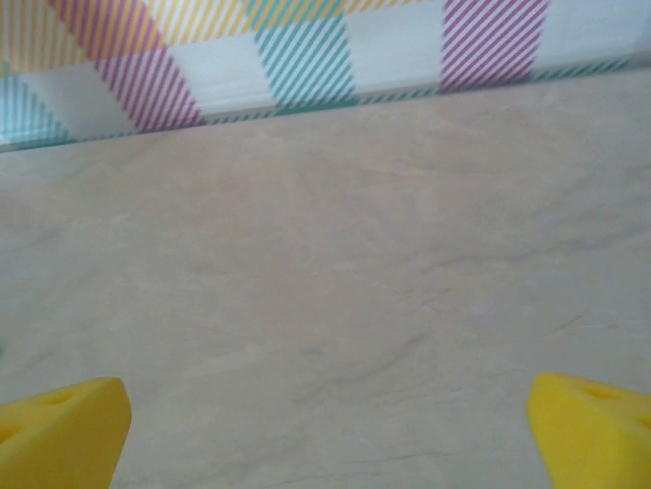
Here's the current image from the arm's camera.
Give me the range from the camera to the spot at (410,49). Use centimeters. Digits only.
37.9
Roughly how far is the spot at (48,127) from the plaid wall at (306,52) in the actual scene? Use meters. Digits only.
0.327
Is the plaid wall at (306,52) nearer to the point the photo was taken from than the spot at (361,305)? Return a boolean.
False
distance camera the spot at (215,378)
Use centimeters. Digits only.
27.4
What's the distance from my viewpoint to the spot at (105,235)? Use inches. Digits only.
14.6
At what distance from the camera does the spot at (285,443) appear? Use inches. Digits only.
9.5
